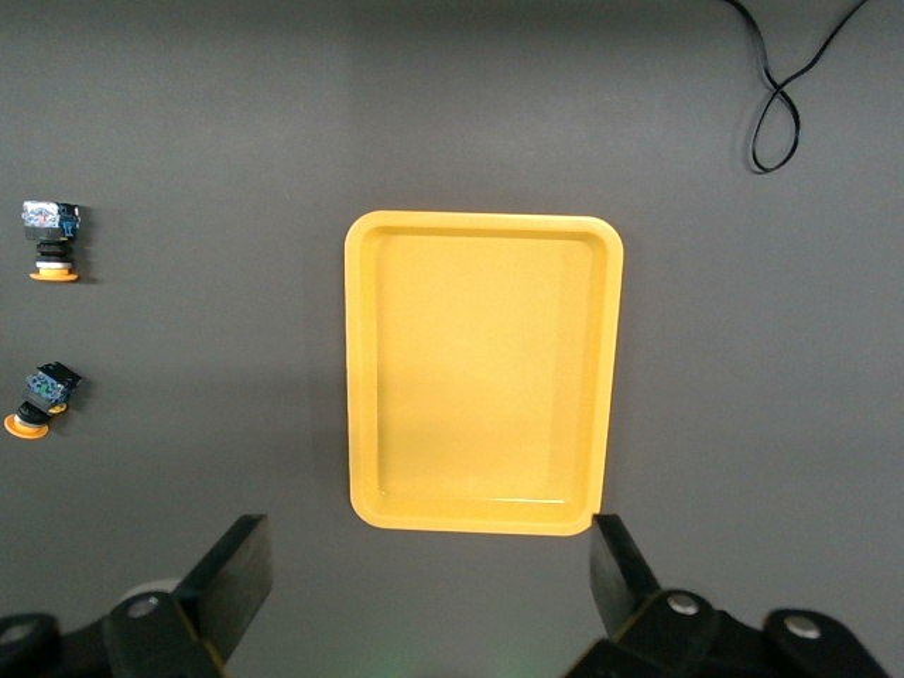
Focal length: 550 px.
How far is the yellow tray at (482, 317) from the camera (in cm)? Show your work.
Physical size ≈ 33.2 cm
Edge pixels: (474, 532), (485, 214)
Apparent size = sqrt((485 - 474)^2 + (532 - 214)^2) = 318 px
Depth = focal length * physical size / apparent size = 550 * 33.2 / 318 = 57.4 cm
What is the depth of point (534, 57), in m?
0.50
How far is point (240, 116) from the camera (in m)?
0.53
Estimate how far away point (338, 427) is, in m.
0.59
